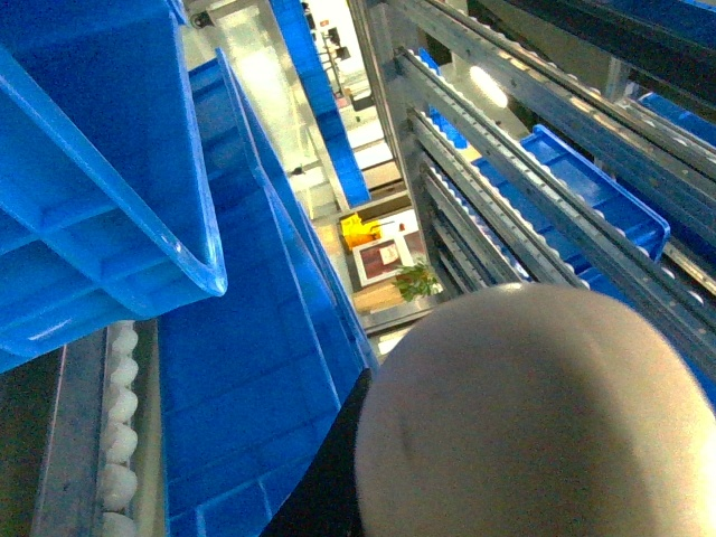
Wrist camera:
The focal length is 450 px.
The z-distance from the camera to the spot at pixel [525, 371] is 7 centimeters.
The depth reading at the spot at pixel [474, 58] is 60 centimeters.
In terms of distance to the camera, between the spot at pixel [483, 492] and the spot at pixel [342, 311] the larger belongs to the spot at pixel [342, 311].
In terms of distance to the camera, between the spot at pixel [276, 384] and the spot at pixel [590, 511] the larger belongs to the spot at pixel [276, 384].
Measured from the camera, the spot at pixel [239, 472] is 35 centimeters away.
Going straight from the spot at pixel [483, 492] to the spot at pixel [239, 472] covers 34 centimeters.
